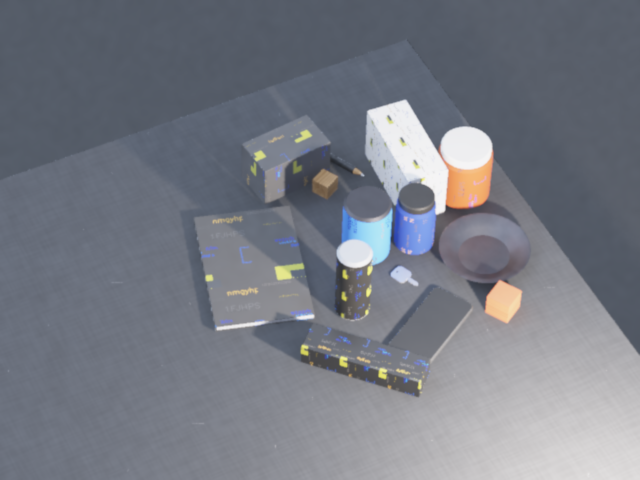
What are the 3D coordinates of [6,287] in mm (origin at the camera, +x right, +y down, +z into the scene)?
(-478, 72, 3731)

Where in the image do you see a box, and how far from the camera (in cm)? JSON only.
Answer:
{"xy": [365, 360], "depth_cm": 360.5}

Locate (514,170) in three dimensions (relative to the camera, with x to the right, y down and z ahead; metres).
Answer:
(0.382, -0.136, 4.799)

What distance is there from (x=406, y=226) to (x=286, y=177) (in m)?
0.222

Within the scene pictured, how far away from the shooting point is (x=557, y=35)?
5.047 m

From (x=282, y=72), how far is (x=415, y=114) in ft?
3.320

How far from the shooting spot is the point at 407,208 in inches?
146.09

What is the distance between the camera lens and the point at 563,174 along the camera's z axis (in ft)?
15.732

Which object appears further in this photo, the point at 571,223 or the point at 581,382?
the point at 571,223

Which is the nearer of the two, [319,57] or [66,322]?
[66,322]

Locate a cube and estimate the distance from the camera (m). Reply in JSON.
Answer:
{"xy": [503, 301], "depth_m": 3.684}

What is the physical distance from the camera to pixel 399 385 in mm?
3605

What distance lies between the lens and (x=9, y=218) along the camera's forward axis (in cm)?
382.2

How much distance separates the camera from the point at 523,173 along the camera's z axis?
4795 mm

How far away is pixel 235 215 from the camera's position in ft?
12.540

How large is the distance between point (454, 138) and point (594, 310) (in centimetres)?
34.6

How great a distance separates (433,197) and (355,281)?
0.651ft

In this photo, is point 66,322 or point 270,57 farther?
point 270,57

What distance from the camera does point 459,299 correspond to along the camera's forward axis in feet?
12.216
